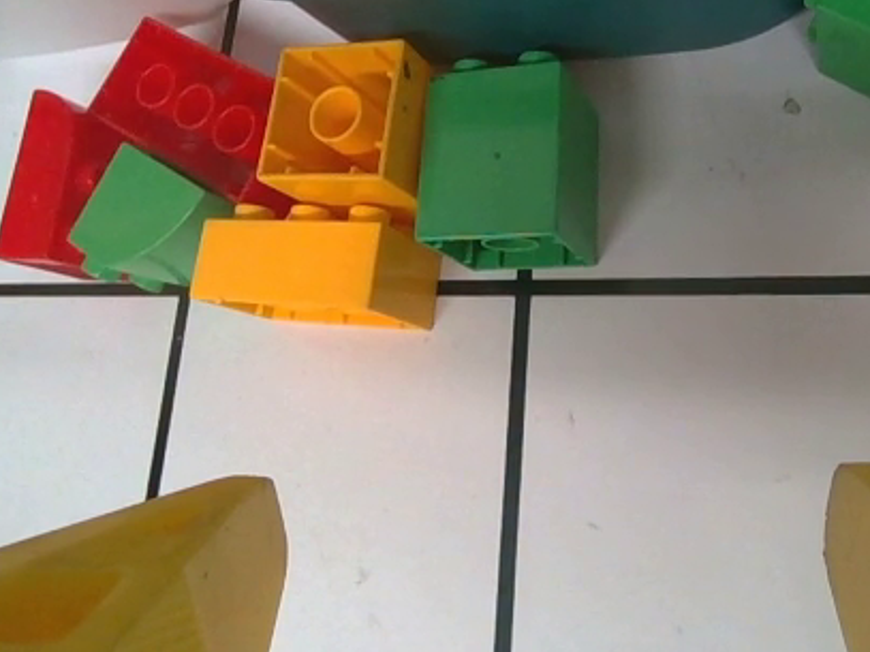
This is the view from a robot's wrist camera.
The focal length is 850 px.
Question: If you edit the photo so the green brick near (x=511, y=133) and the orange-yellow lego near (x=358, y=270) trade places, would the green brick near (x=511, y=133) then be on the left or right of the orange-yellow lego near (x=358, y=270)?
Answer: left

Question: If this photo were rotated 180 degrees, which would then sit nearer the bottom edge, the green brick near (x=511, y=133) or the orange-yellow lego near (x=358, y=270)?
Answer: the green brick

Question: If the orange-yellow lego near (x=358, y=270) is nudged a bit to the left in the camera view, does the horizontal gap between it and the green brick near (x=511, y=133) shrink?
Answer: no

